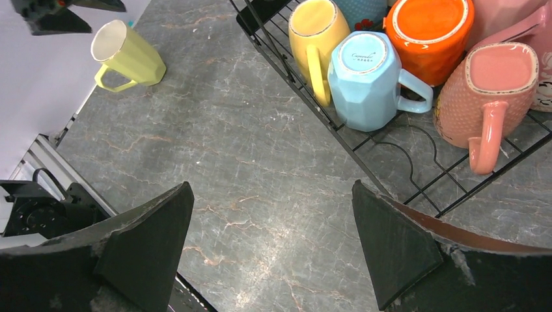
In this wrist-cam shot, is the light blue cup at 366,74 on the left or the right side of the fingers?
right
In this wrist-cam shot, is the pink mug at 487,92 on the left or the right side of the fingers?
right
So how far away from us is the light blue cup at 366,74 in this picture (centimetres)?
27.0 cm
Determine the axial distance between the fingertips and the pink mug at 487,92. Measure in centimetres.
10.9 cm
